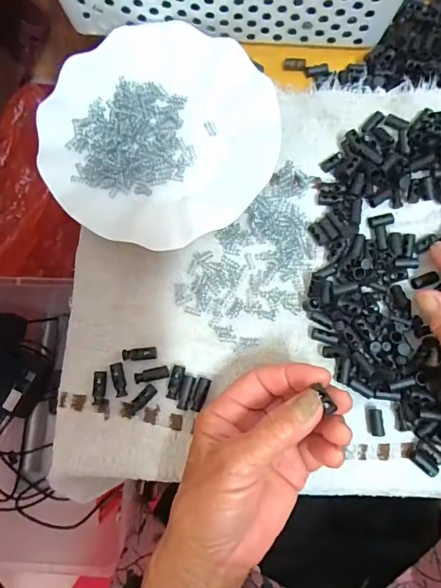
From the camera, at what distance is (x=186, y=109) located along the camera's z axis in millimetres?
351

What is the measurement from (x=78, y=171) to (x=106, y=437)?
202mm

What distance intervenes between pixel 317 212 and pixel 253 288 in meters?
0.081

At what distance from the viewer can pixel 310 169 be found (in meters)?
0.346

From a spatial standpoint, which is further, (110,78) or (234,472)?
(110,78)

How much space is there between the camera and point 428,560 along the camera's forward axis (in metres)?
0.363

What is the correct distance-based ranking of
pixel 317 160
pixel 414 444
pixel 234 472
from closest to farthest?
pixel 234 472 < pixel 414 444 < pixel 317 160

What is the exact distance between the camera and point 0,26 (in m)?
0.725

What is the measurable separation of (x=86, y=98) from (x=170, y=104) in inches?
2.67

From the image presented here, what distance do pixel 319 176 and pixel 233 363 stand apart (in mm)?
167

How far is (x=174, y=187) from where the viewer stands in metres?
0.336

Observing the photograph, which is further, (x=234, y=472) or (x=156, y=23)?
(x=156, y=23)

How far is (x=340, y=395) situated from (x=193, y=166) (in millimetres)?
207

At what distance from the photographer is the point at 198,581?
0.238m

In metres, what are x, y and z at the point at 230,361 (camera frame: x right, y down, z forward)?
(0.007, 0.050, 0.313)

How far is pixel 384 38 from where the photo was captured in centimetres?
36.1

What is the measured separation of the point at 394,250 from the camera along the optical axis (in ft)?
1.056

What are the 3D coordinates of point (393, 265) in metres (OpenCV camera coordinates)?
(0.132, -0.022, 0.323)

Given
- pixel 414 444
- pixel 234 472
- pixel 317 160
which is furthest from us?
pixel 317 160

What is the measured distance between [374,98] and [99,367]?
30.3 centimetres

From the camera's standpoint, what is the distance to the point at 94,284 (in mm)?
324

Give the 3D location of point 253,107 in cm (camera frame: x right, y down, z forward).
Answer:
(2.6, -15.0, 34.0)

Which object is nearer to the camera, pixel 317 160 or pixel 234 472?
pixel 234 472
